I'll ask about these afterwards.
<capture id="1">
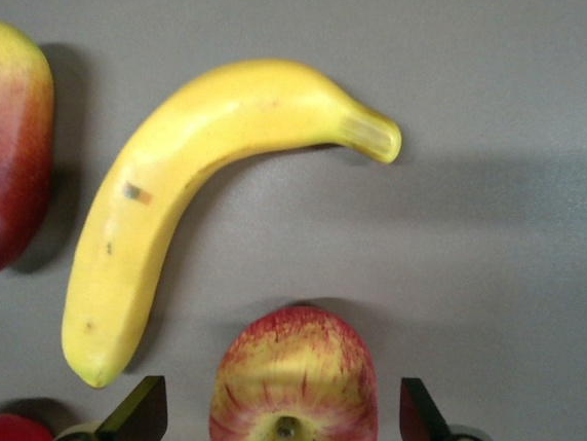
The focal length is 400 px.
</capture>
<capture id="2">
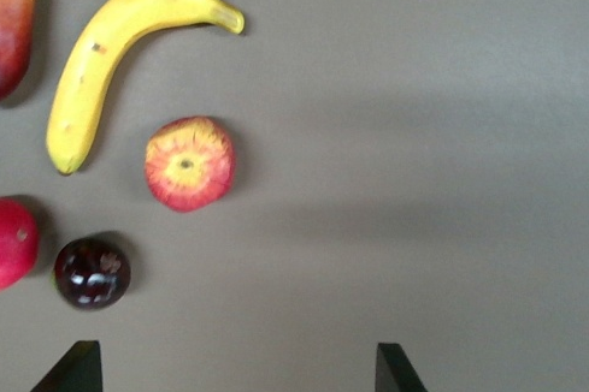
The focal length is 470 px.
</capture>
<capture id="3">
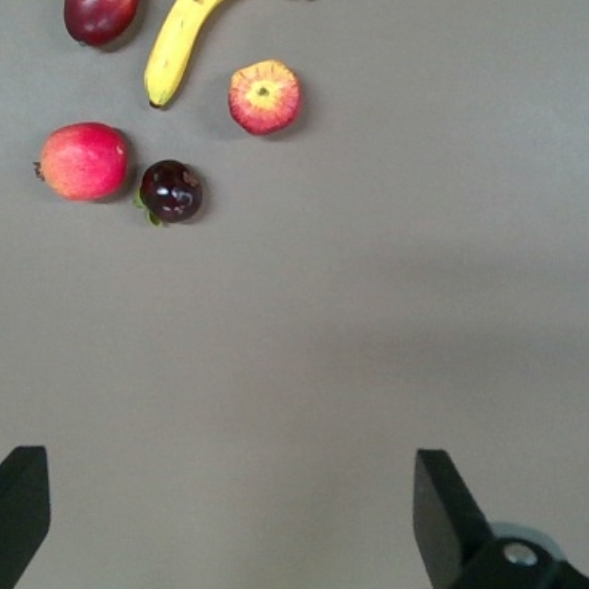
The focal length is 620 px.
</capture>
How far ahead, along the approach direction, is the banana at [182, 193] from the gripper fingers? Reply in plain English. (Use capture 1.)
0.011 m from the fingertips.
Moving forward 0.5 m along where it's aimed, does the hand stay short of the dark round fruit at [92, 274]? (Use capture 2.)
no
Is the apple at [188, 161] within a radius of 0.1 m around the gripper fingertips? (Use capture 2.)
no
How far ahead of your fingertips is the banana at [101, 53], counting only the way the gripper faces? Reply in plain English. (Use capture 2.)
About 0.195 m.
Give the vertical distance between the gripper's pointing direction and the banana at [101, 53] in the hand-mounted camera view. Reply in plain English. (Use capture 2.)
The banana at [101, 53] is 0.148 m up.
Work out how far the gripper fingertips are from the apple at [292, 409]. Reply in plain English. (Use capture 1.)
0.026 m in a straight line.
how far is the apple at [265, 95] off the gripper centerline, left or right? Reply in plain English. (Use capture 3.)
0.006 m to the right.
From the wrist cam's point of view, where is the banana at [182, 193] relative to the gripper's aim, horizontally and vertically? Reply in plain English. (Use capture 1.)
The move is 0.043 m to the left and 0.085 m up.
